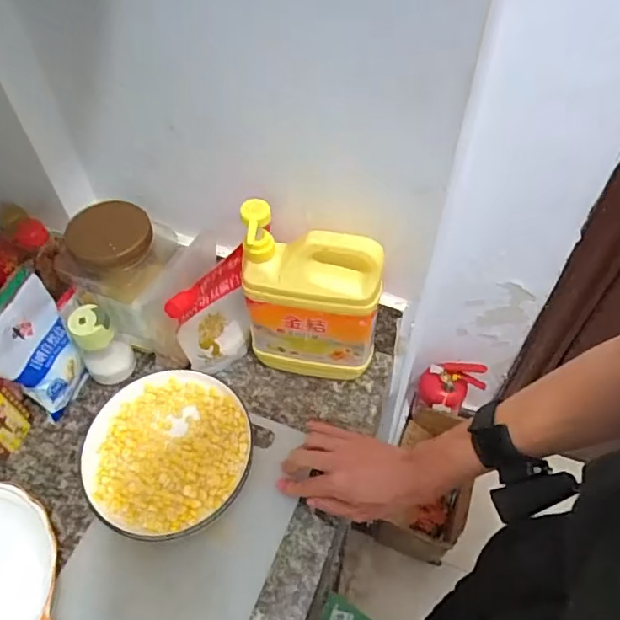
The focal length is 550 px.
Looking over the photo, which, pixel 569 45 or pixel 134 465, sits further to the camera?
pixel 569 45

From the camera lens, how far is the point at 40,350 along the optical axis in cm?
63.8

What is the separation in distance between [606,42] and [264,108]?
2.201 feet

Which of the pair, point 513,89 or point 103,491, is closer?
point 103,491

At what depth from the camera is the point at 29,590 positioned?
1.756 feet

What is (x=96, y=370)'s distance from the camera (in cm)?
67.8

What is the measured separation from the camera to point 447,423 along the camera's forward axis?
128.7 cm

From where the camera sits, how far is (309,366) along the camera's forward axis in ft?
2.229

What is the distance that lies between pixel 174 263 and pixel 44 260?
153 millimetres

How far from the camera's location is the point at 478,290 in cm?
111.6

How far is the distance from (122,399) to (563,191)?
878mm

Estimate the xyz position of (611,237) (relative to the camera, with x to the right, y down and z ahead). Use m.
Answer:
(0.496, -0.120, 0.901)

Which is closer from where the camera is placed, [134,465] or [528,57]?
[134,465]

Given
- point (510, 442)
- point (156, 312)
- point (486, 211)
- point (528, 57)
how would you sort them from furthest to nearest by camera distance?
point (486, 211) → point (528, 57) → point (156, 312) → point (510, 442)

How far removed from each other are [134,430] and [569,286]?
814mm

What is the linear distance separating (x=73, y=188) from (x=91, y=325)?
197 mm

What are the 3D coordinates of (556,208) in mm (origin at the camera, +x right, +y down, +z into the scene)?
(479, -197, 1067)

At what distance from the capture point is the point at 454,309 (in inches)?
46.68

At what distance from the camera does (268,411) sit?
681 mm

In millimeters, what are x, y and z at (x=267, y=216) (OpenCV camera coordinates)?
(-41, -90, 529)

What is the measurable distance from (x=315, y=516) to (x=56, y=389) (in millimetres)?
337

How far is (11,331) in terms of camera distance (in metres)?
0.609

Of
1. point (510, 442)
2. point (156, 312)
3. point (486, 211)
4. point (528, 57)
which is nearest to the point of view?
point (510, 442)
